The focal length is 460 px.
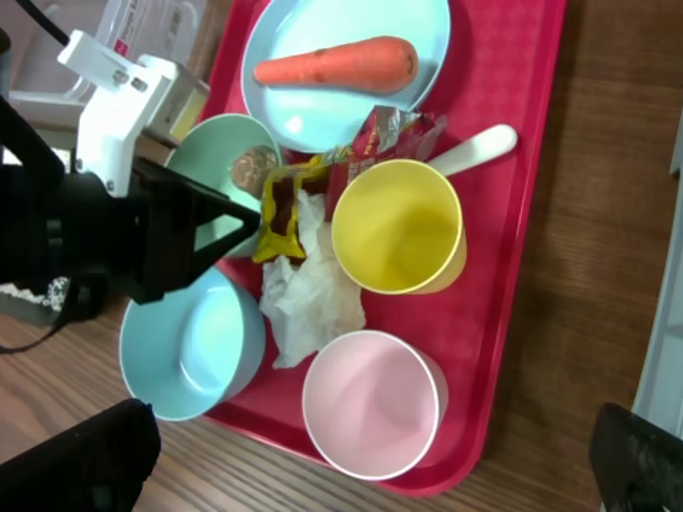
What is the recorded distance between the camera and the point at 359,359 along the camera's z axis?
0.286m

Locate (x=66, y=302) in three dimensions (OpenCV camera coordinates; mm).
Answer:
(-241, 41, 417)

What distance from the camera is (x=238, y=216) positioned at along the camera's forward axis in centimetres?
30.4

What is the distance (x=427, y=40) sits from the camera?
1.175 ft

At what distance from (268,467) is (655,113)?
0.370m

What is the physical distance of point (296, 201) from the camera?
29.6cm

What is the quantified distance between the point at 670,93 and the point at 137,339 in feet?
1.366

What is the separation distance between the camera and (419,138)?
0.283m

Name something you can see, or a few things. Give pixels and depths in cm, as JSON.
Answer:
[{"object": "white spoon", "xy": [478, 145], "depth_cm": 32.0}]

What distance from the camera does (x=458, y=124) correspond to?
340 millimetres

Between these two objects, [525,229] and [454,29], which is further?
[454,29]

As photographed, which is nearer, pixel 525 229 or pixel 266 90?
pixel 525 229

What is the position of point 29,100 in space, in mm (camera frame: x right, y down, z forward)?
(-269, -135, 412)

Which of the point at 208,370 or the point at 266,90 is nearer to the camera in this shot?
the point at 208,370

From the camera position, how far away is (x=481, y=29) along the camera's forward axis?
0.348 meters

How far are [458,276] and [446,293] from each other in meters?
0.015

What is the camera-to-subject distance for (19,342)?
0.497 m

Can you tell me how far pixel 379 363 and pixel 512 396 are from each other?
0.291 feet
